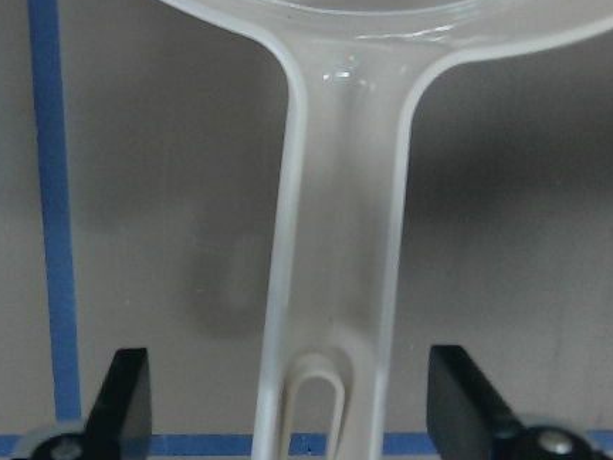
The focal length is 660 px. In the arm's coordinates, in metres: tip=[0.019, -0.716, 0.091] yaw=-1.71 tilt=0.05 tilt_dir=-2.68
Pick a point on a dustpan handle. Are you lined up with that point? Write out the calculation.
Dustpan handle: at (329, 296)
Spot straight below the gripper: (287, 352)
Offset right in the picture ≈ 0.011 m
Offset up in the picture ≈ 0.012 m
Picture right, in the arm's axes = (cos(yaw), sin(yaw)) = (cos(-1.71), sin(-1.71)) = (-0.139, -0.990)
Picture up, in the arm's axes = (-sin(yaw), cos(yaw)) = (0.990, -0.139)
Move = offset right × picture right + offset up × picture up = 0.011 × (-0.139, -0.990) + 0.012 × (0.990, -0.139) = (0.010, -0.013) m
Goal = tip + move = (0.019, -0.716) + (0.010, -0.013) = (0.029, -0.729) m
Length of the move = √(0.010² + (-0.013)²) = 0.016 m
Lined up (within 0.02 m)? 0.016 < 0.02, so yes
